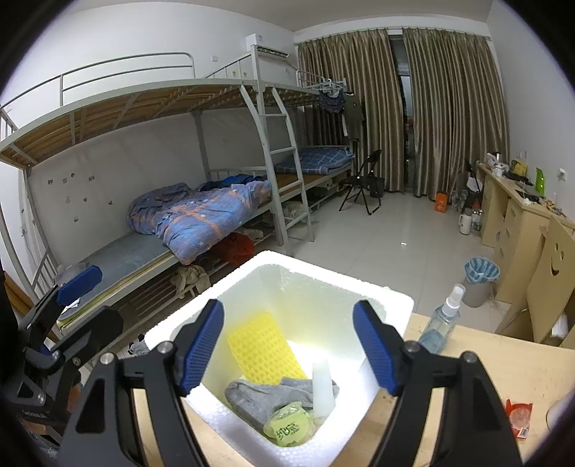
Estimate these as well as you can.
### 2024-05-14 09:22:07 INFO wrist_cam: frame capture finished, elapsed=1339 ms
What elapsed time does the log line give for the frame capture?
The elapsed time was 1339 ms.

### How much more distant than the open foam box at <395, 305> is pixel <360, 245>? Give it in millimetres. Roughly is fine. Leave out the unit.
1767

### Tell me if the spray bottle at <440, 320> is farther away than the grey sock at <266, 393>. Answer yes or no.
yes

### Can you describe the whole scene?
This is a room with metal bunk beds along the left side, long curtains at the back and desks on the right. In front, a black and blue gripper is positioned at an open container with a few small items in it.

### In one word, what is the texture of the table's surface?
Smooth

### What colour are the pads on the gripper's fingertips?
Blue

